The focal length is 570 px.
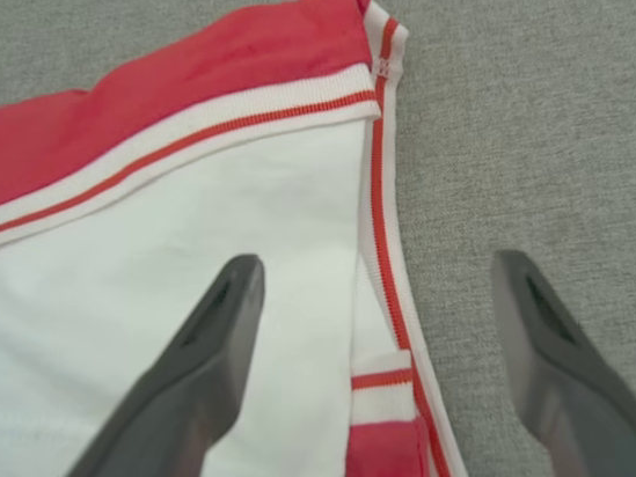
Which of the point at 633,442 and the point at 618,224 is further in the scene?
the point at 618,224

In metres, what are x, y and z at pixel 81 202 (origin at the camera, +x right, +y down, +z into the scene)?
(-0.070, -0.011, 0.175)

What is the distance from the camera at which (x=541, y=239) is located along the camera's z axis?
0.167 meters

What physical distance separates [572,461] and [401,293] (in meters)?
0.093

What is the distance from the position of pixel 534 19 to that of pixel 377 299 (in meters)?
0.118

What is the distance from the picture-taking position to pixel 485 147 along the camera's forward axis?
0.594 feet

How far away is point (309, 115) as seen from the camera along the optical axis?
0.537ft

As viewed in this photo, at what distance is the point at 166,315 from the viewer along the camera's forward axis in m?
0.162

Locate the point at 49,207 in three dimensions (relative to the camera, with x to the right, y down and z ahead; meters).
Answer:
(-0.081, -0.009, 0.177)

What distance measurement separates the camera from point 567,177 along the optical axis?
0.565ft

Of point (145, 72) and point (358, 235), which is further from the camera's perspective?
point (145, 72)

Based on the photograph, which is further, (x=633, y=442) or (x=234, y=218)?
(x=234, y=218)

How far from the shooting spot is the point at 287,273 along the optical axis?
0.535ft

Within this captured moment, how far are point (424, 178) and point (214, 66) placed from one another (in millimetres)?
75

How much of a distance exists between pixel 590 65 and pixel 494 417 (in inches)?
4.71

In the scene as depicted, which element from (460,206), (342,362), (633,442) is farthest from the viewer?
(460,206)

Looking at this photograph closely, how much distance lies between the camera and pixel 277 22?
18.0 centimetres

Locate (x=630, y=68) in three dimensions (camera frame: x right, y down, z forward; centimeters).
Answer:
(10.4, -5.7, 18.2)

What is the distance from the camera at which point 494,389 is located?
15.7cm

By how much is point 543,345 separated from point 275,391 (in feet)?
0.291

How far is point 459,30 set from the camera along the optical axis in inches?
7.87

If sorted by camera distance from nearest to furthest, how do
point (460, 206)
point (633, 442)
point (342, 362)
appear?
1. point (633, 442)
2. point (342, 362)
3. point (460, 206)

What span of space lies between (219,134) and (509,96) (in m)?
0.096
